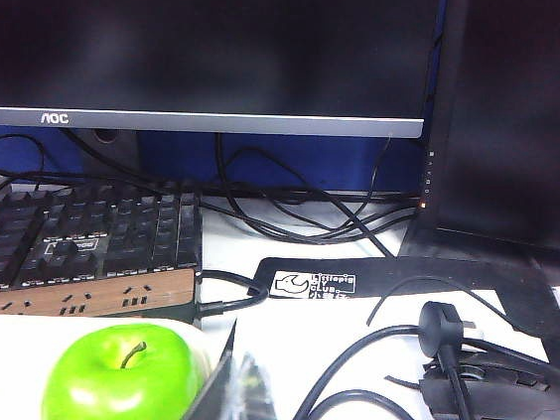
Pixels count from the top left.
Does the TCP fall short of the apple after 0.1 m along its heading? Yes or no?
No.
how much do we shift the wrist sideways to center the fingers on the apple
0.067 m to the left.
